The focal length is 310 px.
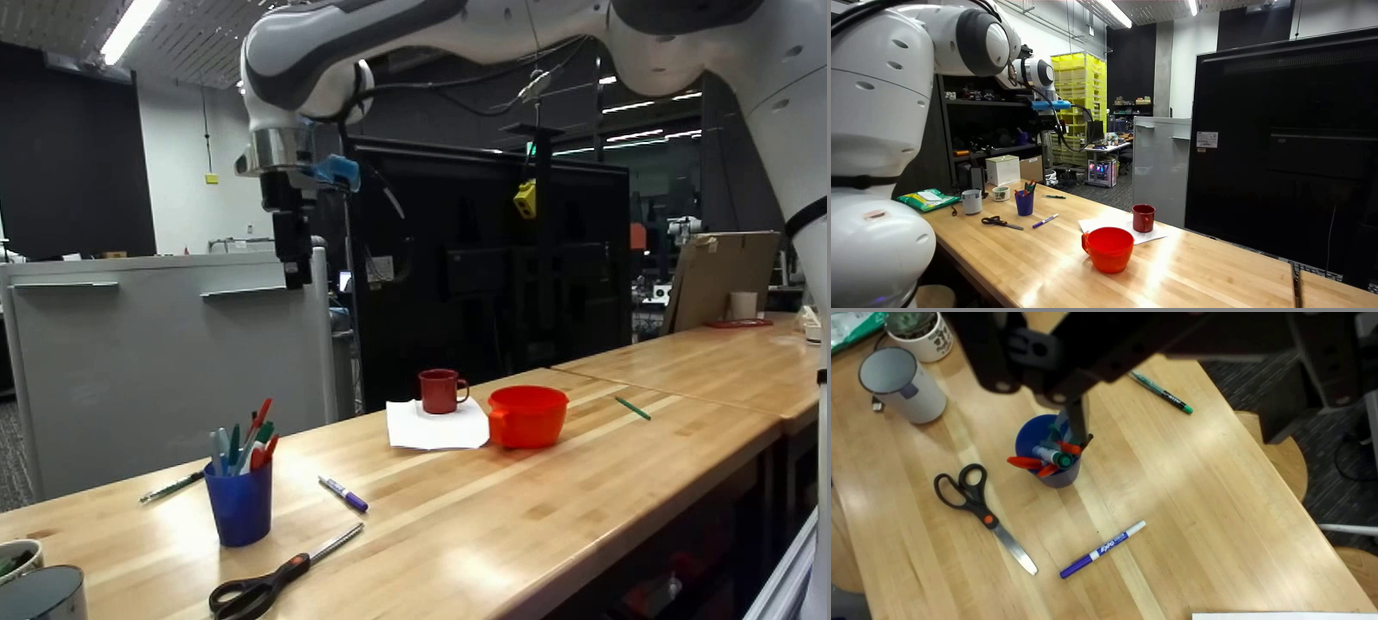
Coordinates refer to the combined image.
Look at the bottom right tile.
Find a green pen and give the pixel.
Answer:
(1160, 391)

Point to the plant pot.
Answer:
[922, 348]

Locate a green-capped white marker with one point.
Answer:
[1046, 452]

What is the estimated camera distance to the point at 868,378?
0.364 metres

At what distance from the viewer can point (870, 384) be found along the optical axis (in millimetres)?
362

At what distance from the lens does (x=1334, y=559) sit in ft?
1.250

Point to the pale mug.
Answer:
(925, 401)

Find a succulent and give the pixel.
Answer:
[907, 321]

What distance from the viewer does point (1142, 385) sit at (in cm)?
44.3

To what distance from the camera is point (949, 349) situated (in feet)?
1.519

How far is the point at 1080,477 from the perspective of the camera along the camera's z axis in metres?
0.409
